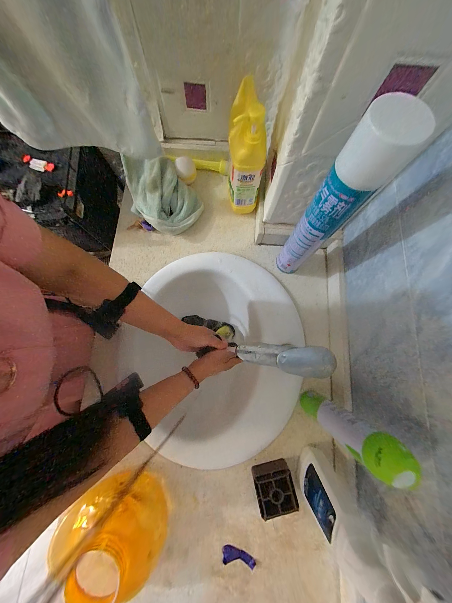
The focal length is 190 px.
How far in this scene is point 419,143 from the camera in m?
0.180

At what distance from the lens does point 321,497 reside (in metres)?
0.336

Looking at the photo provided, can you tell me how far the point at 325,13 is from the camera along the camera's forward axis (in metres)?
0.193

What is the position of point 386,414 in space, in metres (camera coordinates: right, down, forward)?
(0.272, 0.191, 0.323)

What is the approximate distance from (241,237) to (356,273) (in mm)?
292

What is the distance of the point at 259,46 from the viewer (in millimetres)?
343

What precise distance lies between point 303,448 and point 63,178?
0.881 m

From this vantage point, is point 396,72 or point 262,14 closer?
point 396,72

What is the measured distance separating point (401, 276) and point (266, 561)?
2.053ft

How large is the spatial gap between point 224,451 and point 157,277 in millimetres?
444

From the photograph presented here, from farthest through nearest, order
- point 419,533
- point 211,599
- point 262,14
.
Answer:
1. point 211,599
2. point 262,14
3. point 419,533

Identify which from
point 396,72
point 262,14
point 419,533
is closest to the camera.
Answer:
point 396,72

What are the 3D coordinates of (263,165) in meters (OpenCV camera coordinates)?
(0.075, -0.274, 0.384)

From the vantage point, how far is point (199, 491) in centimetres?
41.4

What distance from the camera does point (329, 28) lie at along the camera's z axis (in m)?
0.184

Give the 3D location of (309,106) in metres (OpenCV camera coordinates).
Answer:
(0.105, -0.247, 0.242)

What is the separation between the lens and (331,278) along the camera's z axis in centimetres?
48.9

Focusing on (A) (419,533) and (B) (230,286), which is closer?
(A) (419,533)

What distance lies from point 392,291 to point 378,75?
282 millimetres

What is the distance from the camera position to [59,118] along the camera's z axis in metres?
0.355

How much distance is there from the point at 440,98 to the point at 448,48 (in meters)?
0.049

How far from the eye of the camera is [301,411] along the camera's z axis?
446mm

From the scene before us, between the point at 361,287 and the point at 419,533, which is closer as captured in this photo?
the point at 419,533
